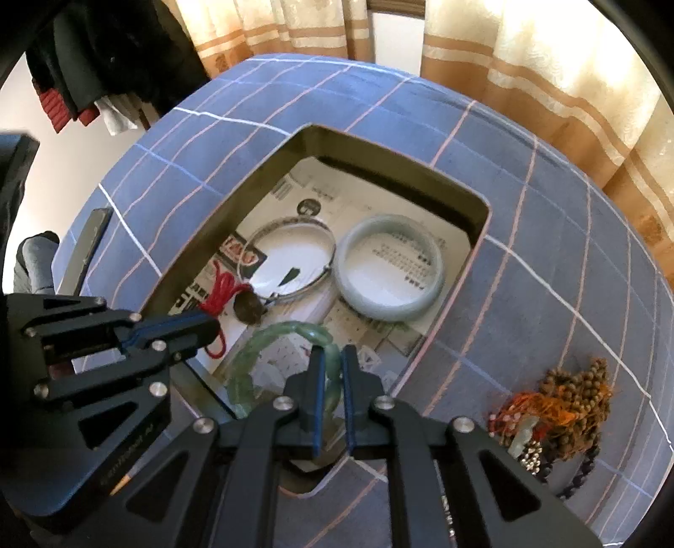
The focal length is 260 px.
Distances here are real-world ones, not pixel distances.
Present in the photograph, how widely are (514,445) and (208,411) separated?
21.1 centimetres

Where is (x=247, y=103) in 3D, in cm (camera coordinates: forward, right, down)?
(26.7, -10.9, -24.5)

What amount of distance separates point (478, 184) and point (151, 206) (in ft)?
1.084

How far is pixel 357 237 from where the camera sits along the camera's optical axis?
171 millimetres

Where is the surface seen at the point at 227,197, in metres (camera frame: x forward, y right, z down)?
(0.153, -0.067, -0.059)

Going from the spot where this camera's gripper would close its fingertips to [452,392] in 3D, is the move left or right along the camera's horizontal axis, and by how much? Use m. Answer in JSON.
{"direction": "right", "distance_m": 0.077}

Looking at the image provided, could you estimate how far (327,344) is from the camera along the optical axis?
0.384 feet

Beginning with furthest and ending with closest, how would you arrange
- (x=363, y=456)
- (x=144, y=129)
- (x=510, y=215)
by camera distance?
(x=144, y=129) → (x=510, y=215) → (x=363, y=456)

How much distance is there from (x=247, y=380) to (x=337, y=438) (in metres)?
0.065

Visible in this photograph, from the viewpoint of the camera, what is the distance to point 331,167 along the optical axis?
0.667ft

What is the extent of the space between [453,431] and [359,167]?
0.621 feet

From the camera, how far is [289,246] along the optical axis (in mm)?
185

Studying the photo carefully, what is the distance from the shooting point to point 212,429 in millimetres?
63

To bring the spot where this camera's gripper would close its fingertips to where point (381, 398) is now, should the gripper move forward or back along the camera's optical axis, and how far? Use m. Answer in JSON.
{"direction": "back", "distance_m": 0.050}

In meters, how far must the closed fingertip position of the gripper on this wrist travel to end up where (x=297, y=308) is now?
0.052

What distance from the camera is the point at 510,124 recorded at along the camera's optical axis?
204 millimetres

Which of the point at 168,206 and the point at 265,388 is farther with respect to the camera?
the point at 168,206

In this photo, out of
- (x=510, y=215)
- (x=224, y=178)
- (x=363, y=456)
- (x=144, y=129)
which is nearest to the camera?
(x=363, y=456)

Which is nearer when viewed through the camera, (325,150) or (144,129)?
(325,150)

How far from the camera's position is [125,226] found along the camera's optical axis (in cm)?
22.1

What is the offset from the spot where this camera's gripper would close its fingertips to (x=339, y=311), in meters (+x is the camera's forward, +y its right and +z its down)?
(0.037, 0.005, -0.021)

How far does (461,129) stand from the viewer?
0.686ft

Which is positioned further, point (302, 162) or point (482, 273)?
point (302, 162)

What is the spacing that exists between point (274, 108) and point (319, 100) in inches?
2.12

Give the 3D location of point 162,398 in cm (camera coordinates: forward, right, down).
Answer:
(7.2, -6.0, 4.0)

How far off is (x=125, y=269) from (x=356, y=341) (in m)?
0.234

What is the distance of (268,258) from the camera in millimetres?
184
